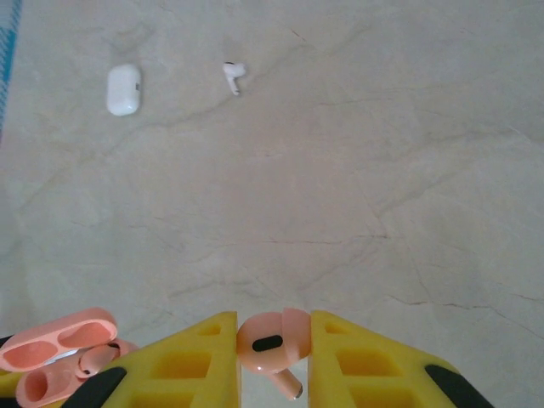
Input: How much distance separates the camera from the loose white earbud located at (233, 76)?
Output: Roughly 33.0 cm
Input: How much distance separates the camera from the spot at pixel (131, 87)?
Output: Roughly 38.5 cm
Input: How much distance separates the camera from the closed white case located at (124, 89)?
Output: Roughly 38.6 cm
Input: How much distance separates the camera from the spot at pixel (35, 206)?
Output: Roughly 49.1 cm
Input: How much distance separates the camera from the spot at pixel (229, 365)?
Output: Roughly 6.4 cm
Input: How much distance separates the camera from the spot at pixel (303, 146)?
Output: Roughly 29.9 cm
